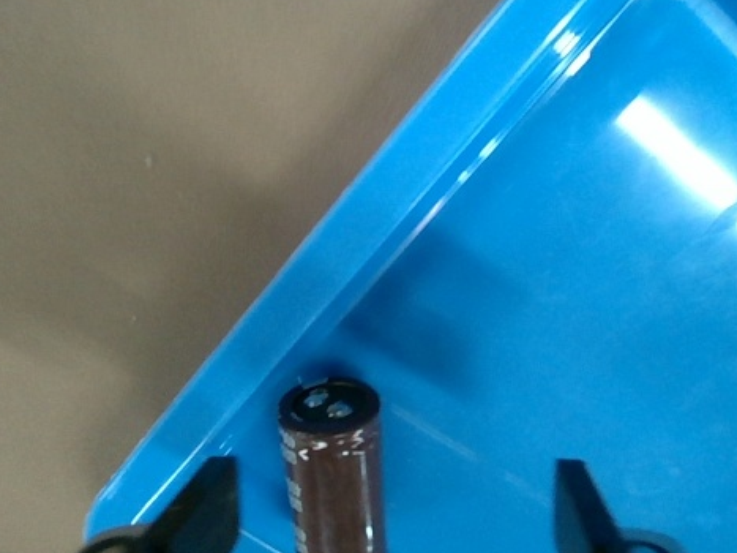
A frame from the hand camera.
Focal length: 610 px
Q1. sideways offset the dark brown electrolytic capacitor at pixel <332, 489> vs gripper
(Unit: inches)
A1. 0.7 left

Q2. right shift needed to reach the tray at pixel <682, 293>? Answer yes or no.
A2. yes

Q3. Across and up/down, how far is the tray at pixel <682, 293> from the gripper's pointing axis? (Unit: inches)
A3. 3.2 right, 2.1 up

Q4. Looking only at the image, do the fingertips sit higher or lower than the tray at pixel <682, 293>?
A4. lower

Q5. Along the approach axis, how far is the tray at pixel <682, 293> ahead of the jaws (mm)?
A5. 18

